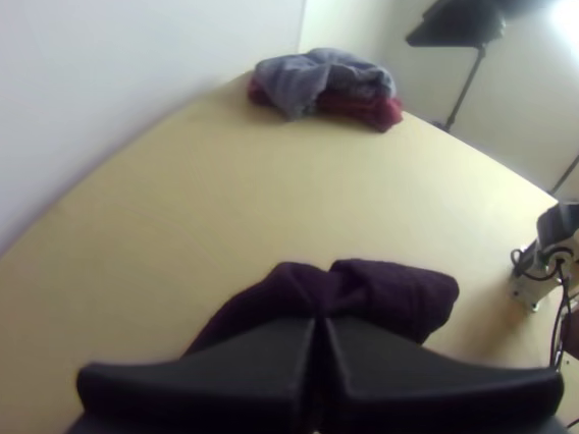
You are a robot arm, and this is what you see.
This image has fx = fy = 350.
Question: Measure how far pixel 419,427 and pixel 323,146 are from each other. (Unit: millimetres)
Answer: 581

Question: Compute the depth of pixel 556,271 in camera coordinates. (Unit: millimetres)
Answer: 382

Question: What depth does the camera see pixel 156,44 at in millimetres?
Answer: 614

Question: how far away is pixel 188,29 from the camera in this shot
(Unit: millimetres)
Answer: 658

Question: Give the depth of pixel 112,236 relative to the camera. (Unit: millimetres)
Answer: 445

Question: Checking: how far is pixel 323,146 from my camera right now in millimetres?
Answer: 598

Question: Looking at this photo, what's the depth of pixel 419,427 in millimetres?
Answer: 38

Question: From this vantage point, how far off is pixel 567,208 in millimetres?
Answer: 372

